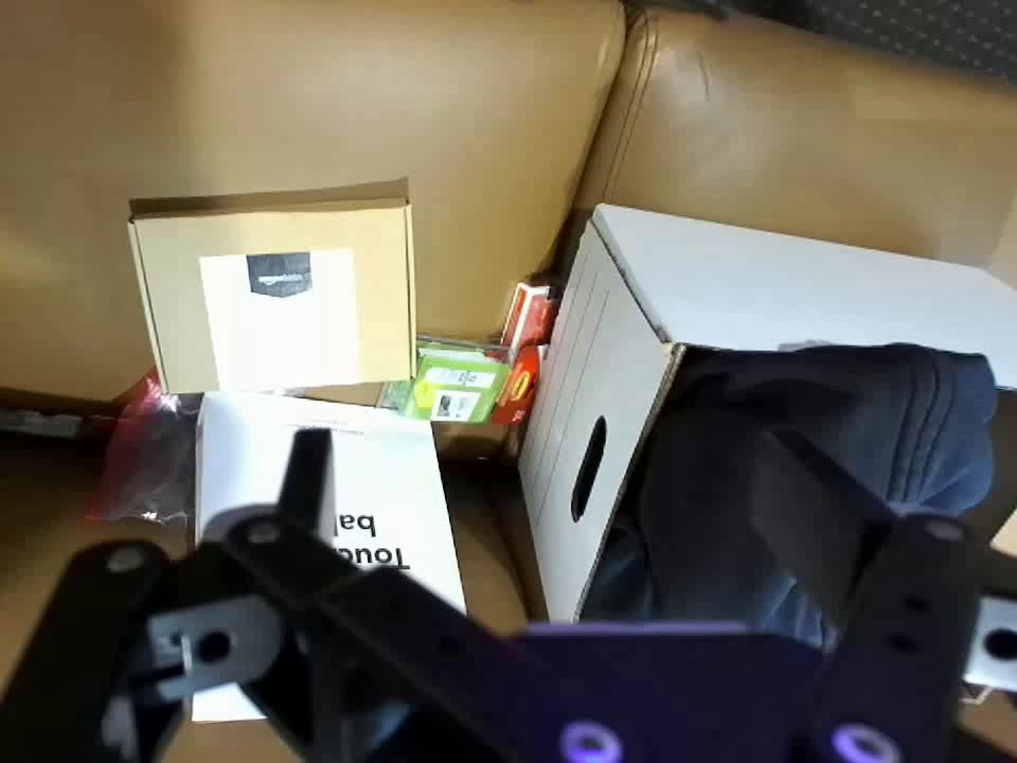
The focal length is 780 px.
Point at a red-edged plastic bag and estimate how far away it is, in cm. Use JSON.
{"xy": [146, 485], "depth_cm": 73.1}
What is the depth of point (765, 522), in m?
0.158
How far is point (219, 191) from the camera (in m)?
0.689
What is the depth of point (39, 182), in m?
0.674
